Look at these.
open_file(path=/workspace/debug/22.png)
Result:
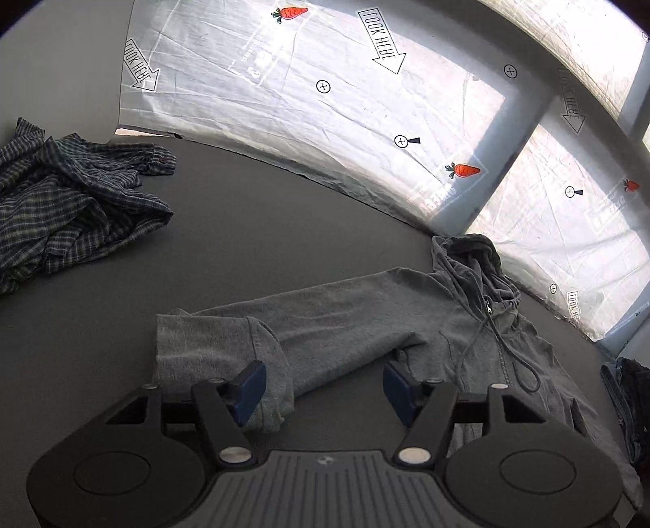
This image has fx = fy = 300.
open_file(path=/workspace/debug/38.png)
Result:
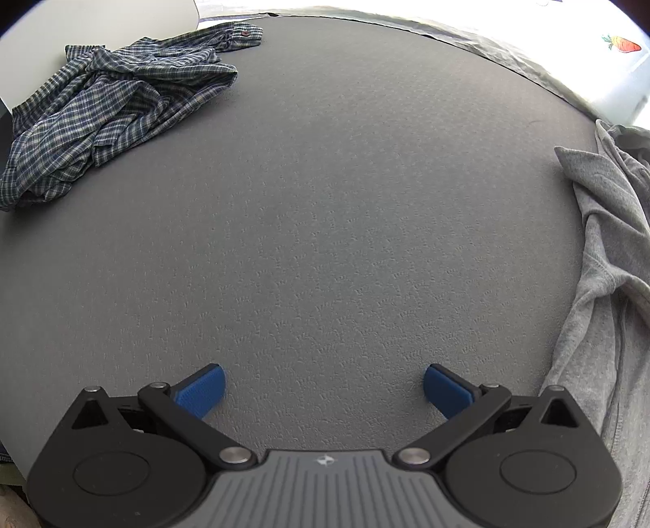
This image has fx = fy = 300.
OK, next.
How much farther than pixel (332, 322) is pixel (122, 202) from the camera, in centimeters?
4.0 centimeters
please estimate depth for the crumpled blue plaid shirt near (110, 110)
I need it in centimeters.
20.5 centimeters
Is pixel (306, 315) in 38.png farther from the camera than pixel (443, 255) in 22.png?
no
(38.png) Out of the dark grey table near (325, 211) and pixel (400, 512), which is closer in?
pixel (400, 512)
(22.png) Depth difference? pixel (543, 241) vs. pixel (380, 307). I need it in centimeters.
20.9 centimeters
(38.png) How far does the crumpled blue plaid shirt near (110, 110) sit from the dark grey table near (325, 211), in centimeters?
25.5 centimeters
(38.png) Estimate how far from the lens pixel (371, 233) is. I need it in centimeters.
18.3 centimeters
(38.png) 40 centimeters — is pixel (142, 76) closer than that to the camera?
yes
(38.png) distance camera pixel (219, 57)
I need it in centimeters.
30.3 centimeters
